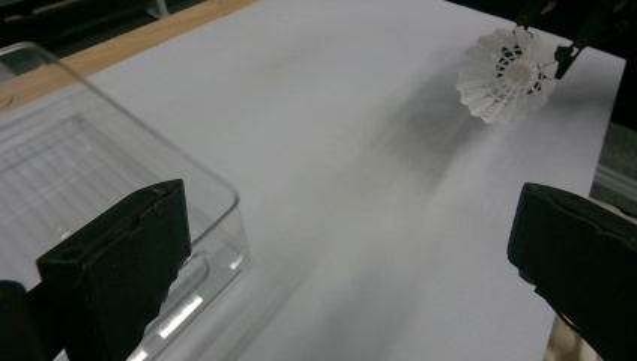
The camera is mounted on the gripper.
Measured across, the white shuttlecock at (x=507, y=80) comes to 2.7 inches.
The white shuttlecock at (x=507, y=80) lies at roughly 9.9 inches from the camera.
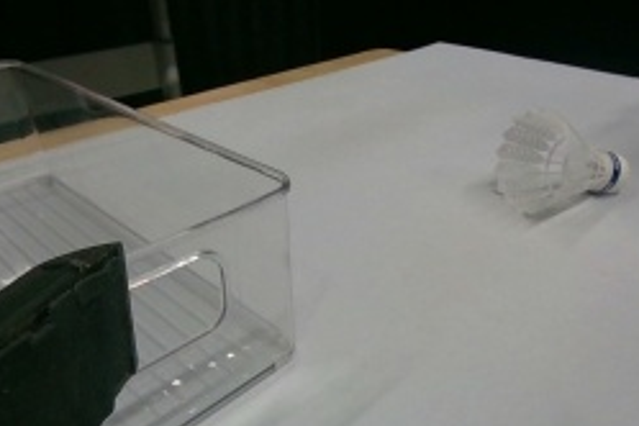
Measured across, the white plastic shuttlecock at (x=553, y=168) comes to 2.5 inches.
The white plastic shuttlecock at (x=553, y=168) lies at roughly 12.6 inches from the camera.
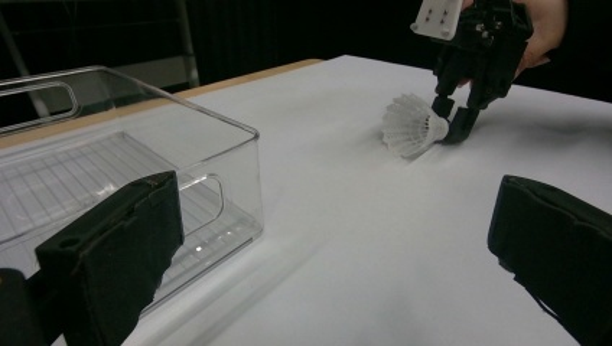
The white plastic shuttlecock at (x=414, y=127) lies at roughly 13.2 inches from the camera.
